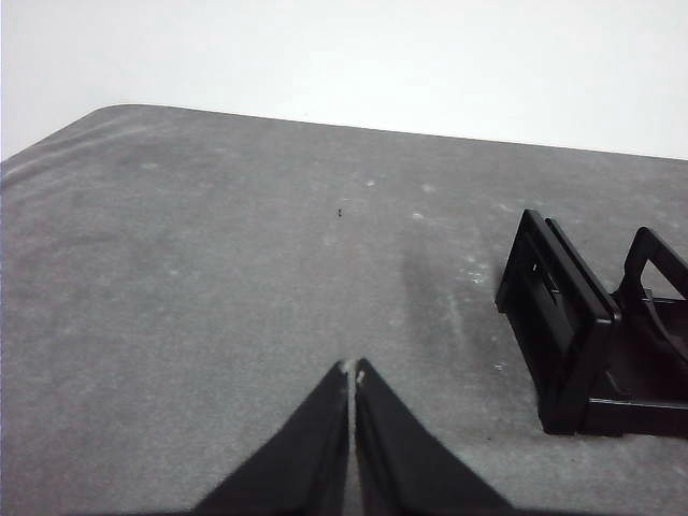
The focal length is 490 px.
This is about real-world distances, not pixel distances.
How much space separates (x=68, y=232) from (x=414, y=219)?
0.30m

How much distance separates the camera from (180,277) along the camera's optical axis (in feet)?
1.18

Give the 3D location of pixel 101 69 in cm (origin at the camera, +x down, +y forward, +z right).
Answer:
(-26.4, 68.3, -34.9)

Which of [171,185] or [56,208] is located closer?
[56,208]

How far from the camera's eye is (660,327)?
12.65 inches

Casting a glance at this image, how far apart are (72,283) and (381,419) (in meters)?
0.32

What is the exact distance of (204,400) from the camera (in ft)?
0.87

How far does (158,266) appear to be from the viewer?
0.37 metres

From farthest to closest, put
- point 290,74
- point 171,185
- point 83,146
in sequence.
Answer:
point 290,74 > point 83,146 > point 171,185

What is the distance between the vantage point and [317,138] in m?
0.66

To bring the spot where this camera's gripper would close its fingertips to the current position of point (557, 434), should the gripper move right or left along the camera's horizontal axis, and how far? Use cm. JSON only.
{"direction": "right", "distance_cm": 11.0}

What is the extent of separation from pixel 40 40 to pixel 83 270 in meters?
0.49

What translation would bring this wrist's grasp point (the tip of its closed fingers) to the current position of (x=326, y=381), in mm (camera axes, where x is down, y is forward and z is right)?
(-2, -13, -7)

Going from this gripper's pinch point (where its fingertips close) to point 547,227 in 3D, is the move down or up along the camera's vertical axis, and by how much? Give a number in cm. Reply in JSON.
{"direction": "up", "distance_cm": 4.9}

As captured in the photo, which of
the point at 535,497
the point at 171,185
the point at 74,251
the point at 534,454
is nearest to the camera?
the point at 535,497

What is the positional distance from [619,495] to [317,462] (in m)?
0.23

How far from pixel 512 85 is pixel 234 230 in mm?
447

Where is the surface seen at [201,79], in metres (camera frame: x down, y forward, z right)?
(-0.250, 0.683, -0.210)

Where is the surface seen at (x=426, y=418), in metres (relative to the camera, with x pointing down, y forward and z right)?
(0.088, 0.268, 0.041)

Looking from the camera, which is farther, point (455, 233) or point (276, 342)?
point (455, 233)

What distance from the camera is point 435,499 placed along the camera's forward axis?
0.225 feet

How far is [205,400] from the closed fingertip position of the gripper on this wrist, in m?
0.17

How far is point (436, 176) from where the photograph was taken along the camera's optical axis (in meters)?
0.57

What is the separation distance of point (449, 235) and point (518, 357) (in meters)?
0.16

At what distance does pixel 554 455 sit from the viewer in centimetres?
25.5

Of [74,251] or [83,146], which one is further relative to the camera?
[83,146]

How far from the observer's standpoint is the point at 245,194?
1.605 ft
